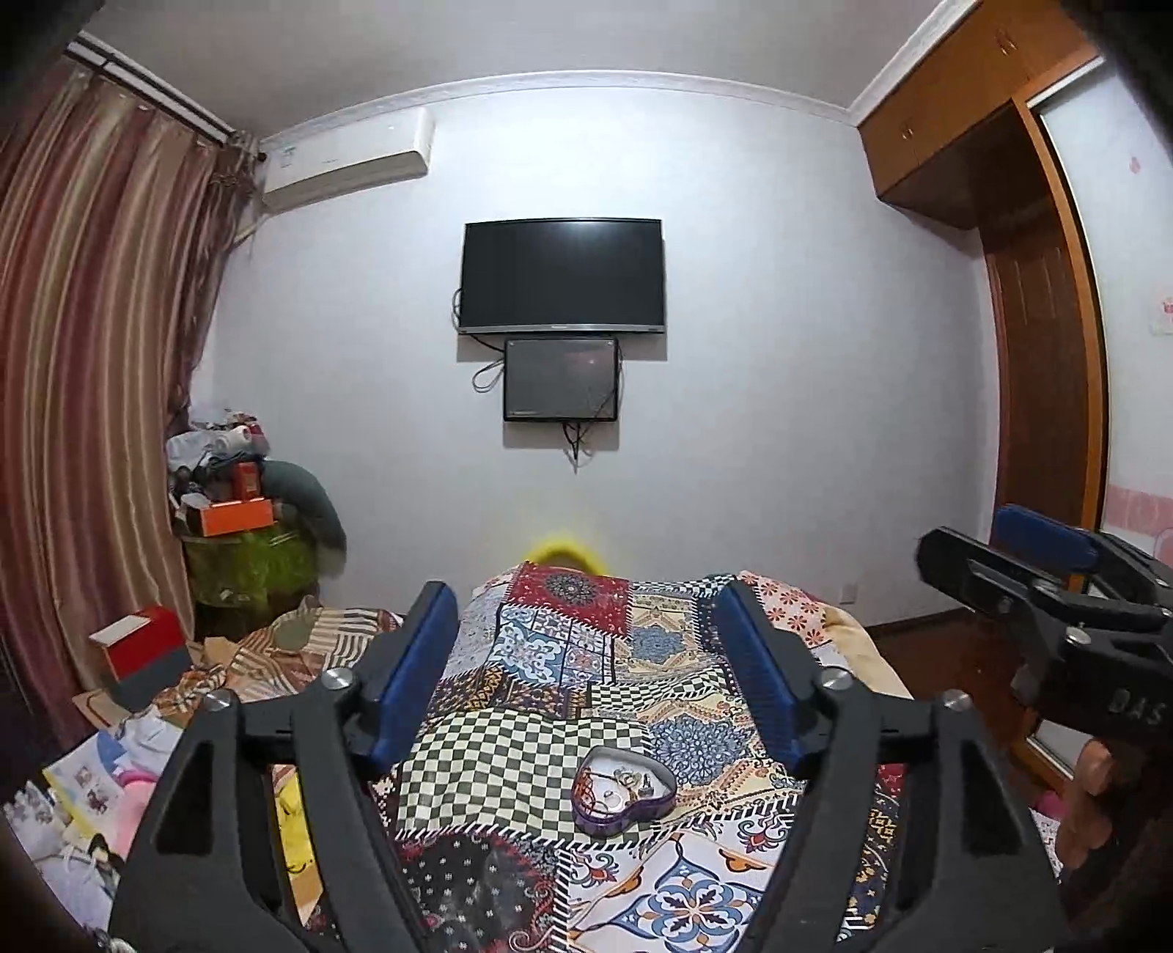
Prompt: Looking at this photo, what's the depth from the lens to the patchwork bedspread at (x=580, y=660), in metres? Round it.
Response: ~0.70 metres

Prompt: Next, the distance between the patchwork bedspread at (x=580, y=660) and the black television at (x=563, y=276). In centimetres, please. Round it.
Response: ~125 centimetres

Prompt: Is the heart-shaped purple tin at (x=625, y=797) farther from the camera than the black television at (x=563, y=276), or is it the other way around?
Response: the black television

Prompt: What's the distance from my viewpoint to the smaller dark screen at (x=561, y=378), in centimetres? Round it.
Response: ~150 centimetres

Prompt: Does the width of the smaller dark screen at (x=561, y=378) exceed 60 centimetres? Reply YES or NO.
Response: NO

